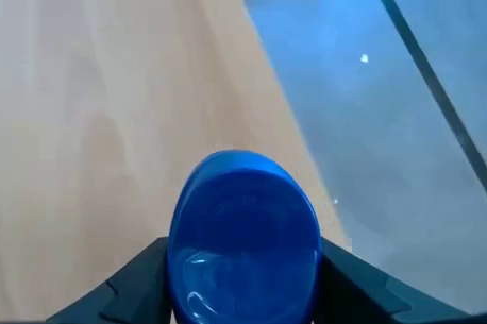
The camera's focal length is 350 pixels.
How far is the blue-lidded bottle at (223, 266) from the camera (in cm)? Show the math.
True size ≈ 3.7 cm
Edge pixels: (168, 266), (318, 266)
Size in pixels = 318 − 168 = 150 px
Distance = focal length × true size ÷ size in pixels = 350 × 3.7 ÷ 150 = 8.6 cm
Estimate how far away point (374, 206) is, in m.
1.366
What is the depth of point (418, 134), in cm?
151.5
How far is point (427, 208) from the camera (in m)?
1.406
